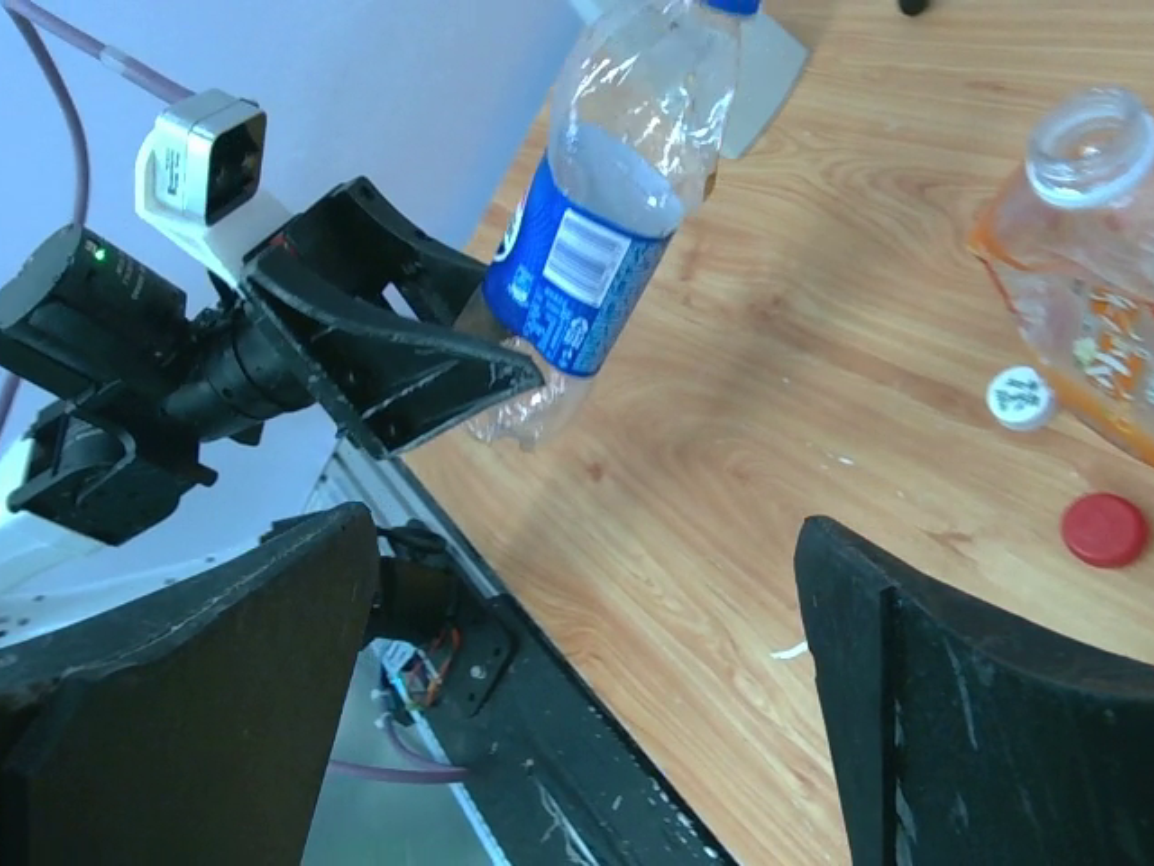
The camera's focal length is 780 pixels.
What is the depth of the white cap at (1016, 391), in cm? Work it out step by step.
Actual size ≈ 3.2 cm
Endpoints: (1006, 370), (1035, 428)
Apparent size = √((1035 - 1006)² + (428 - 370)²) = 65 px
Depth = focal length · actual size / apparent size = 780 · 3.2 / 65 = 38.4 cm
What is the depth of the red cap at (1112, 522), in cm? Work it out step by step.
Actual size ≈ 3.1 cm
Endpoints: (1078, 557), (1131, 503)
Apparent size = √((1131 - 1078)² + (557 - 503)²) = 76 px
Depth = focal length · actual size / apparent size = 780 · 3.1 / 76 = 31.8 cm
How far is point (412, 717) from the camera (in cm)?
62.2
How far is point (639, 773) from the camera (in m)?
0.46
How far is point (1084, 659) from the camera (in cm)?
7.7
